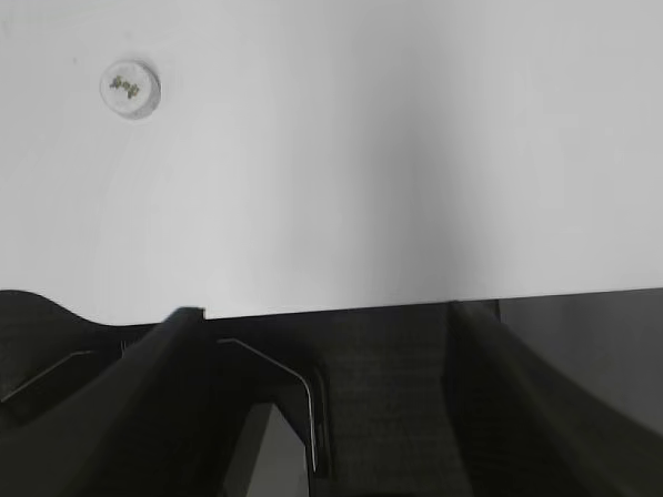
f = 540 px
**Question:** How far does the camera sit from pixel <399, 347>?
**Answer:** Its depth is about 0.945 meters.

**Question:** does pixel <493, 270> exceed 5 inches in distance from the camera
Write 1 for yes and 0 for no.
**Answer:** 1

